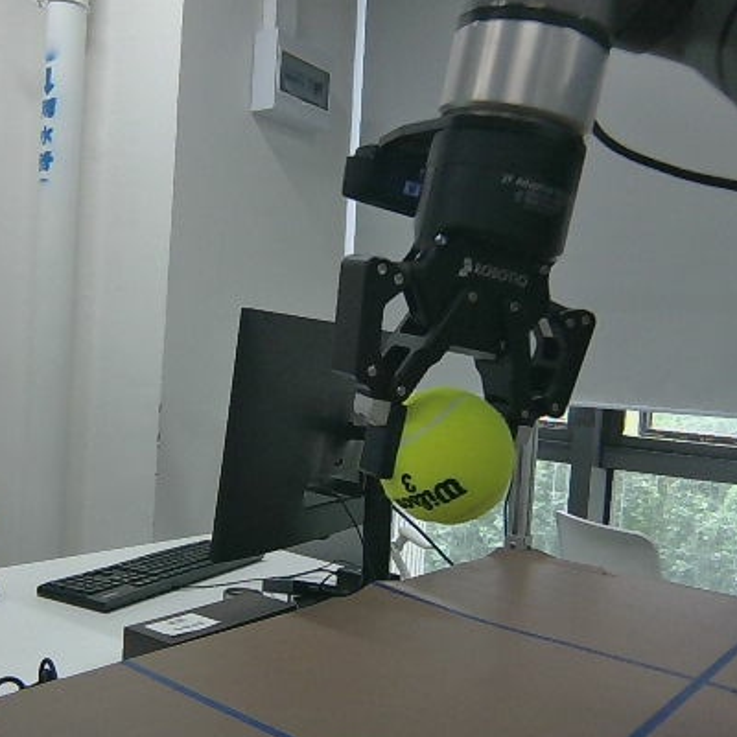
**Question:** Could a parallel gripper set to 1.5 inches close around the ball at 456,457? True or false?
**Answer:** false

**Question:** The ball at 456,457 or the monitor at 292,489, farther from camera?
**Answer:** The monitor is further away.

